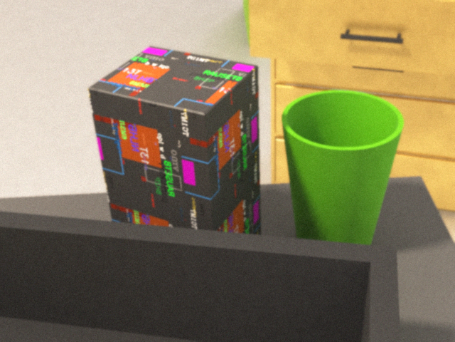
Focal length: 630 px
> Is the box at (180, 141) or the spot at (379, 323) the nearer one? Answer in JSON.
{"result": "spot at (379, 323)"}
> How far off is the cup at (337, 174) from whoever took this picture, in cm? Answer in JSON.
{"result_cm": 36.3}
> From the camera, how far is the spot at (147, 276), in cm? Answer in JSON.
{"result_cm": 33.6}
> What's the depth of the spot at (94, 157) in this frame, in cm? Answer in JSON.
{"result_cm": 206.0}
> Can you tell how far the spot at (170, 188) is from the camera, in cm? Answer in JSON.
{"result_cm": 35.0}
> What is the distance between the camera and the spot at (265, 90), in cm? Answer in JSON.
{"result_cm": 239.5}
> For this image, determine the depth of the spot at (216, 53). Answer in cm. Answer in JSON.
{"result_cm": 270.4}
